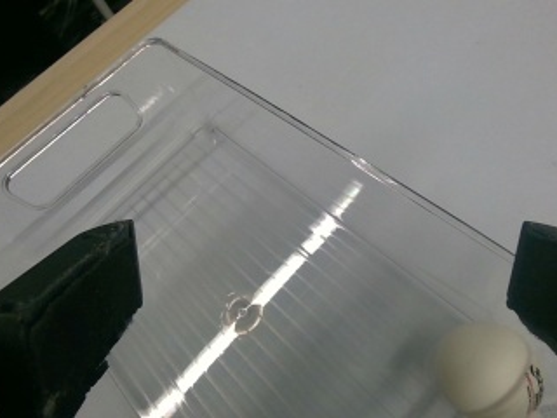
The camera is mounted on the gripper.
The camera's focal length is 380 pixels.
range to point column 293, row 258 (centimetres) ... 22
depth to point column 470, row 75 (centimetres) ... 25
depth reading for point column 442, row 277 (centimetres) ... 20
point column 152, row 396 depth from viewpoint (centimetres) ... 20
